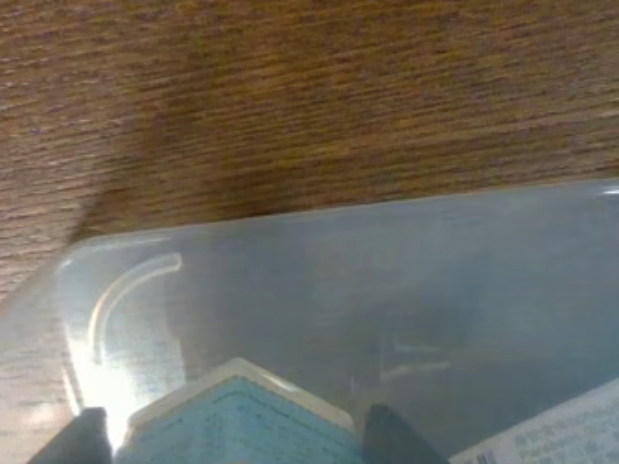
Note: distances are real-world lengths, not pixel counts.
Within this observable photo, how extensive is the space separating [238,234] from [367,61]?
0.037 m

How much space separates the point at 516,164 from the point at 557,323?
0.029 m

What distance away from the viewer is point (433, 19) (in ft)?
0.300

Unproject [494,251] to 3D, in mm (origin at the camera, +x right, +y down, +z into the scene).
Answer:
(30, 3, 104)

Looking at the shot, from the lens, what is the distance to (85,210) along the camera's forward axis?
0.107 meters

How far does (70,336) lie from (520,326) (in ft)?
0.278

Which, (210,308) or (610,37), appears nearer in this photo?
(610,37)

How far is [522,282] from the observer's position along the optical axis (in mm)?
105

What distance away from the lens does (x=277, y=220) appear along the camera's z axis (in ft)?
0.344

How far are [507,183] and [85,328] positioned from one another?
0.271 ft

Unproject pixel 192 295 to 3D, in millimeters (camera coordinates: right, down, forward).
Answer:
(-22, 12, 112)

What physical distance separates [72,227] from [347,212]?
51mm

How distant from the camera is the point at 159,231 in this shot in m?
0.107

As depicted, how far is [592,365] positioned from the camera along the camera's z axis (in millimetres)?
108

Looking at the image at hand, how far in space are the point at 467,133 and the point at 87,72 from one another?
6.3 cm

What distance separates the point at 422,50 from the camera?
0.306 feet

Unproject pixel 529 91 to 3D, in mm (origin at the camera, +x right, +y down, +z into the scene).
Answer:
(33, -21, 95)

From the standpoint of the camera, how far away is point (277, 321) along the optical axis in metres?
0.114

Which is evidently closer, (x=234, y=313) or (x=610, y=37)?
(x=610, y=37)

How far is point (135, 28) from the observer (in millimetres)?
94
